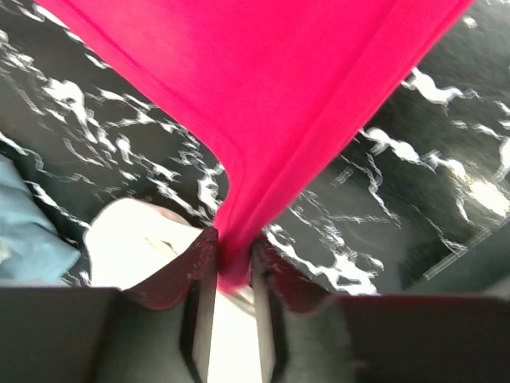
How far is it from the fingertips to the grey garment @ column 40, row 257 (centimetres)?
27.5
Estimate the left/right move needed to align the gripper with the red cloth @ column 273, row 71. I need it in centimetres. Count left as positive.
-2.0
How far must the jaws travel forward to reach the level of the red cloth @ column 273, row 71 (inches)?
3.5
